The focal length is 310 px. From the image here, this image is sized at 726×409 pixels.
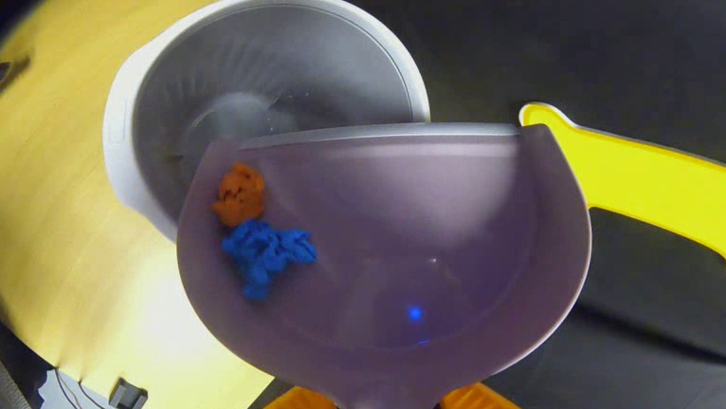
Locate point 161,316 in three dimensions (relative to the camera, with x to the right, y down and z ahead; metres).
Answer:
(-0.308, 0.178, 0.352)

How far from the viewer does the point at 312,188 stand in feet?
0.587

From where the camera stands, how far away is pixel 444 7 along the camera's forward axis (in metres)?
0.217

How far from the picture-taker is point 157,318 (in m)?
0.349

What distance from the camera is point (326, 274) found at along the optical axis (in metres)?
0.174

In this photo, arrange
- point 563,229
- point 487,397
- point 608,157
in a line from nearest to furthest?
point 487,397 → point 563,229 → point 608,157

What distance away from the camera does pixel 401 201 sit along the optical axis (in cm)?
17.3

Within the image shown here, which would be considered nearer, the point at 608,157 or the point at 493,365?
the point at 493,365

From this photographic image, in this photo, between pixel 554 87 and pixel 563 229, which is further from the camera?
pixel 554 87

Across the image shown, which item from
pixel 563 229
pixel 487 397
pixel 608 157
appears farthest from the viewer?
pixel 608 157

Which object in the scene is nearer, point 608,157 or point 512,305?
point 512,305

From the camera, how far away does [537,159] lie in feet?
0.514

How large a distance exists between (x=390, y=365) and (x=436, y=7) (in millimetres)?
318

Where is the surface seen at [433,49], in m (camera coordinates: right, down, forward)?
(0.069, -0.186, 0.274)

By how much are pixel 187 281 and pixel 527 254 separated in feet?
0.599

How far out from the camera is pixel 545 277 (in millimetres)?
132

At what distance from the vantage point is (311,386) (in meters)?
0.102

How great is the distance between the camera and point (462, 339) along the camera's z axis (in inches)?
5.35

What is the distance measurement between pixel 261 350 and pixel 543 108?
0.960 feet

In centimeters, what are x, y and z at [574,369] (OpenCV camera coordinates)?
(36.6, 31.8, 35.6)

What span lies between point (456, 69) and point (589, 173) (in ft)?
0.578

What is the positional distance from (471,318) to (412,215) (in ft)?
0.244

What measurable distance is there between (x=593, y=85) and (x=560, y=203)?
0.133 meters
